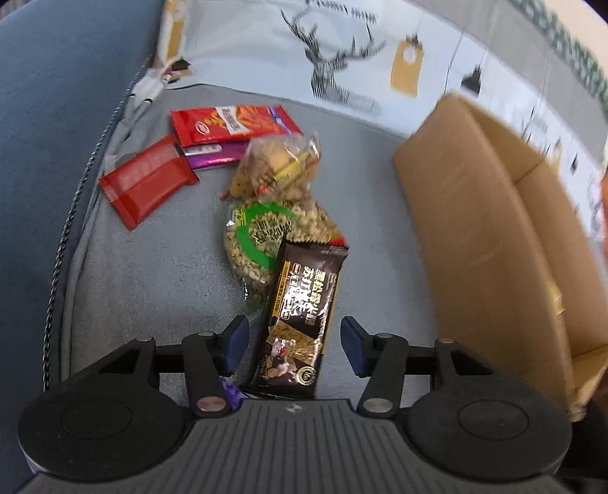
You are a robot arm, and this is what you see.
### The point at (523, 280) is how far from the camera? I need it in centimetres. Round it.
17 cm.

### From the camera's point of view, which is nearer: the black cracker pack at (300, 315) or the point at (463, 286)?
The black cracker pack at (300, 315).

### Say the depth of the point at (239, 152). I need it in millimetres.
266 mm.

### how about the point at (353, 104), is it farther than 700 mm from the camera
Nope.

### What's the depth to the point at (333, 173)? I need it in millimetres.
302 mm.

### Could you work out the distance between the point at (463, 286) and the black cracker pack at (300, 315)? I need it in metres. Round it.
0.16 m.

